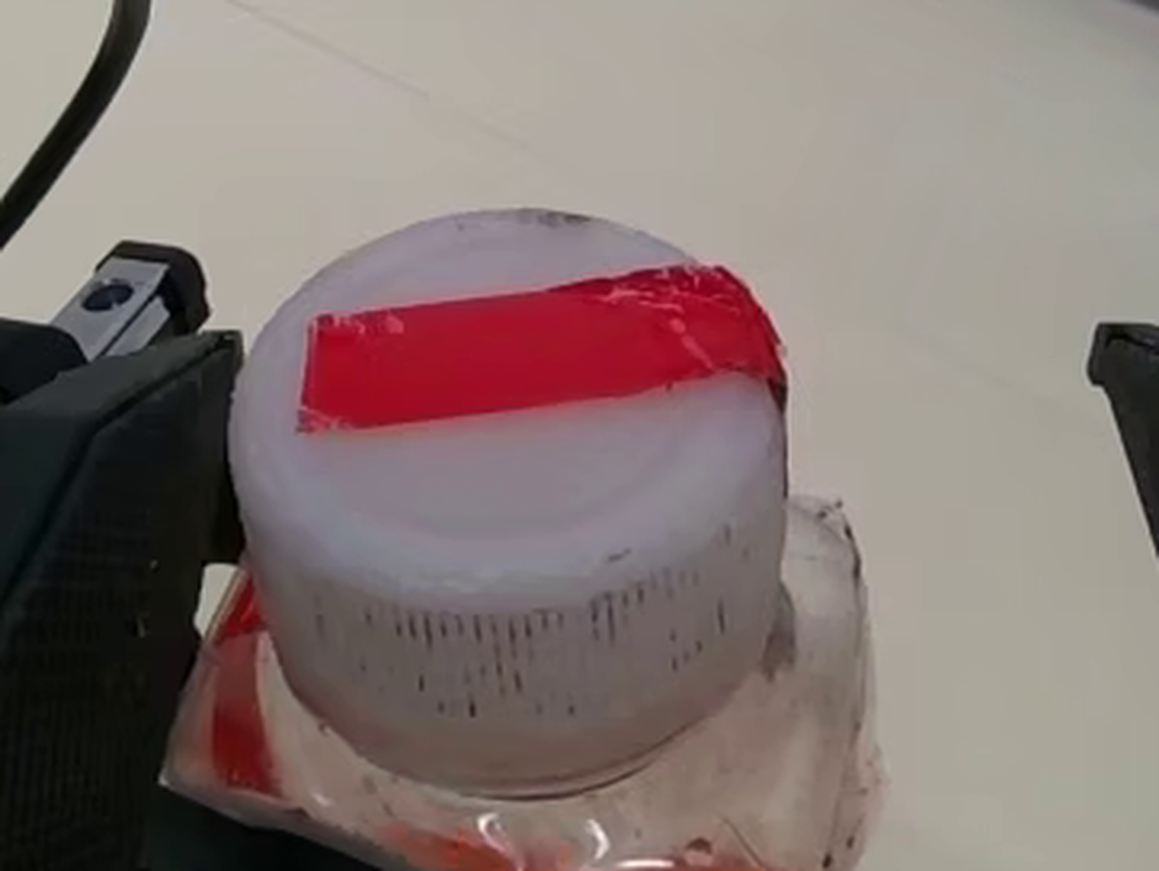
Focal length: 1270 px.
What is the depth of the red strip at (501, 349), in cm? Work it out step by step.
Physical size ~ 3.6 cm
Edge pixels: (306, 368), (768, 324)
Size in the image = sqrt((768 - 306)**2 + (368 - 324)**2) = 464 px
Distance = focal length * physical size / size in the image = 1270 * 3.6 / 464 = 9.9 cm
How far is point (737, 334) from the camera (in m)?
0.098
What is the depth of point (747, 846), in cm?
10.1
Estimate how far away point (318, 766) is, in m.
0.104
